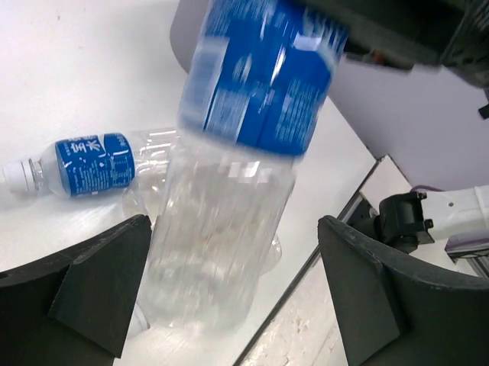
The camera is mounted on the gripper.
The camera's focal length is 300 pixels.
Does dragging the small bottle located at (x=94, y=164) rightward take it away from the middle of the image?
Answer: No
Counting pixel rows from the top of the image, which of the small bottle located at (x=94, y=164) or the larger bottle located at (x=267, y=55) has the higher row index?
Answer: The small bottle
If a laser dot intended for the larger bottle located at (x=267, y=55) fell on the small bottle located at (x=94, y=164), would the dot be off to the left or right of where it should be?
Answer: Left
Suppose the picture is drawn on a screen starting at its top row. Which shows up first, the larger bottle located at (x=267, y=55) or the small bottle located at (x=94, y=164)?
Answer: The larger bottle
